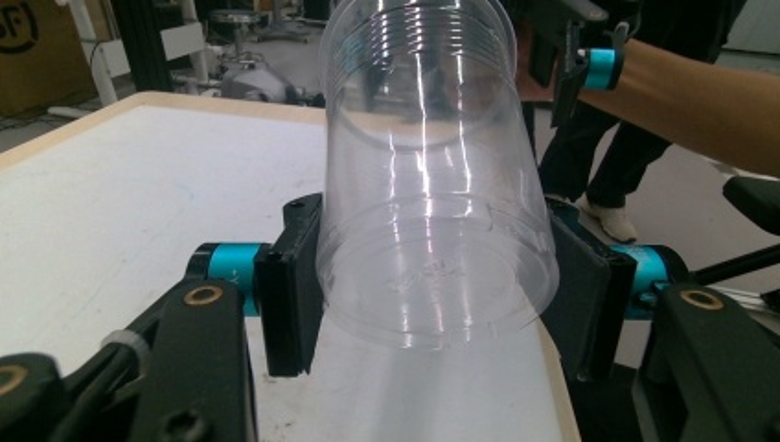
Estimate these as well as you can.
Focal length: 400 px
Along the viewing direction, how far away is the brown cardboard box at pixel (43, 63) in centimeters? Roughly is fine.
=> 196 cm.
